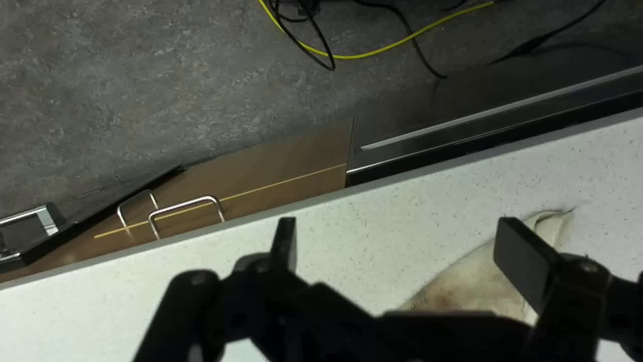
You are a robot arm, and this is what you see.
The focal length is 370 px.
depth of the surface at (97, 217): 77cm
the surface at (265, 22) z-depth: 121cm
the surface at (85, 101) or the surface at (182, 217) in front: the surface at (182, 217)
estimated depth of the surface at (134, 72): 133cm
